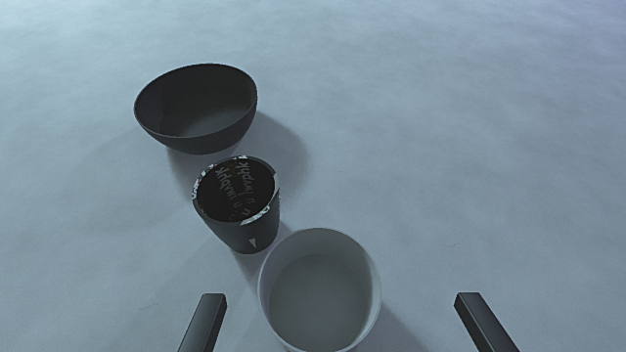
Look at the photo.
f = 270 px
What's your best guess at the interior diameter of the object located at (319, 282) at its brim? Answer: ~5.7cm
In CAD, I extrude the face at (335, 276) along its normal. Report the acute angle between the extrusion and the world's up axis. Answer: ~0°
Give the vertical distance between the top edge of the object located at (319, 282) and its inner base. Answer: ~3.8cm
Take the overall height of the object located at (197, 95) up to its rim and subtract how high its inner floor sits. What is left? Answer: ~2.6cm
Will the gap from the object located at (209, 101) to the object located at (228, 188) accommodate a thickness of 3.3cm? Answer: yes
